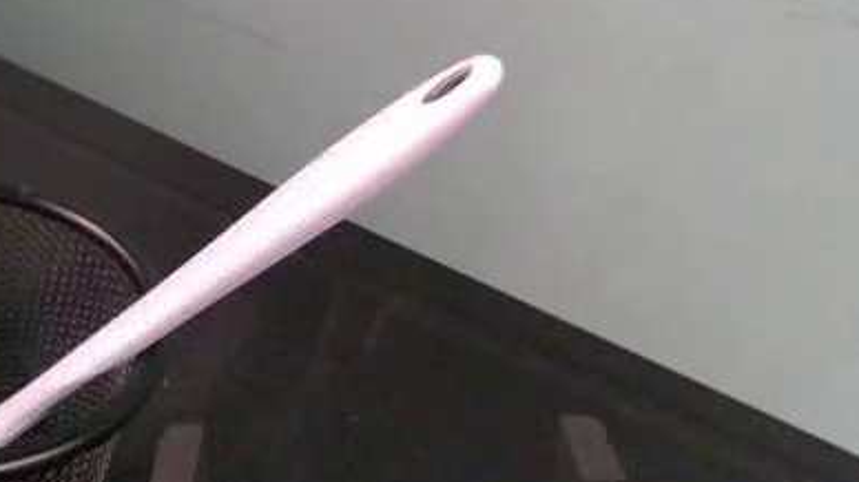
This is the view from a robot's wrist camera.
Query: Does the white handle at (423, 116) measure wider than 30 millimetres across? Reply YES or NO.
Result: NO
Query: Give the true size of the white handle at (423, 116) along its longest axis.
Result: 12.8 centimetres
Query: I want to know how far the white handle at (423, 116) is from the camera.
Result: 16.3 centimetres
